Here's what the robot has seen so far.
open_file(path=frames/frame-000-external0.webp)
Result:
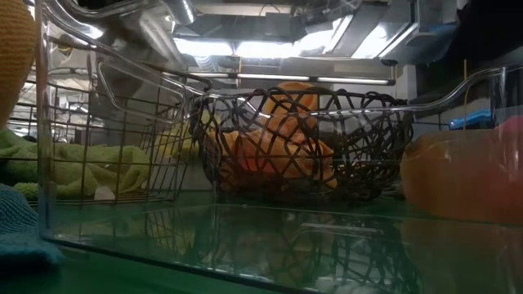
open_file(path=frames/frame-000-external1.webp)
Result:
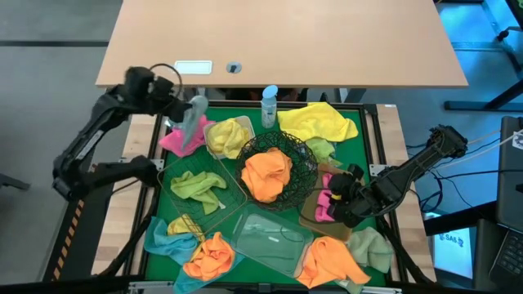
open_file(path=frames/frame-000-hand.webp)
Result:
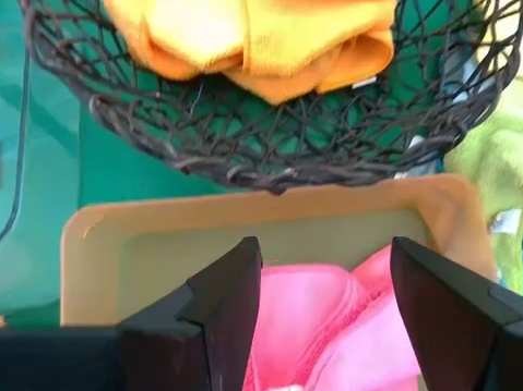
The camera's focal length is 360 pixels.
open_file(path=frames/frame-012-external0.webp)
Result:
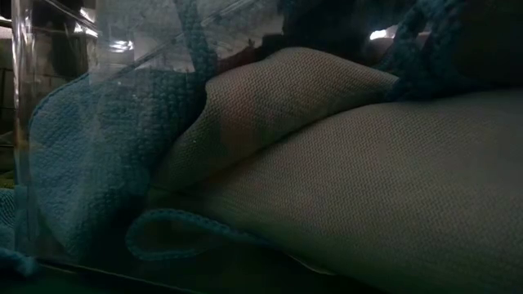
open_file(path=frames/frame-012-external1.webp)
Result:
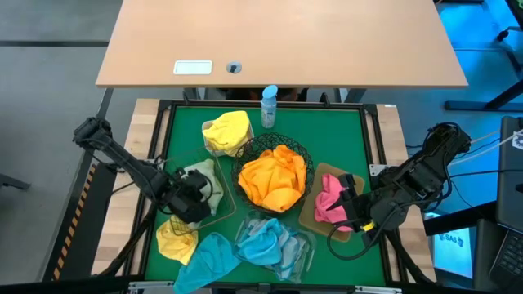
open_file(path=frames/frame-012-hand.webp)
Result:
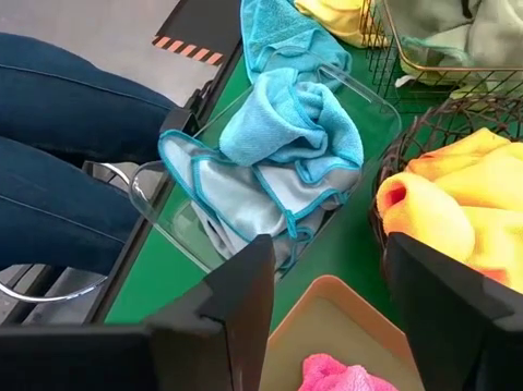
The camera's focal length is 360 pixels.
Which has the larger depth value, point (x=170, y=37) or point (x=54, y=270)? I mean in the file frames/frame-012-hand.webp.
point (x=170, y=37)
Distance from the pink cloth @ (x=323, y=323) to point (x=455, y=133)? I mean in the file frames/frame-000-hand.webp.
0.155m
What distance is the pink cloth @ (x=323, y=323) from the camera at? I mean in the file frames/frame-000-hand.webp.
0.251m
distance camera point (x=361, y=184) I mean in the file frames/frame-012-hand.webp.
0.451m
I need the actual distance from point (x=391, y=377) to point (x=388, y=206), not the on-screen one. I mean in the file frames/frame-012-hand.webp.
0.192m
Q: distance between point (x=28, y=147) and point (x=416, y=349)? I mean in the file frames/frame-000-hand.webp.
0.316m
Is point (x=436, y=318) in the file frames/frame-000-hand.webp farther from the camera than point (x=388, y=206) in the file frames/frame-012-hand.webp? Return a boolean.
false
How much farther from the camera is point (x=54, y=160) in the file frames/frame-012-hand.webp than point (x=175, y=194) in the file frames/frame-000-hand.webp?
0.340m
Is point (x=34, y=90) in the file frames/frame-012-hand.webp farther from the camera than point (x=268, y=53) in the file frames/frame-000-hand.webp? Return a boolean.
true
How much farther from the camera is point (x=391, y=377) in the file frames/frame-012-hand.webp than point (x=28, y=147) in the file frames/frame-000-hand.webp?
0.059m
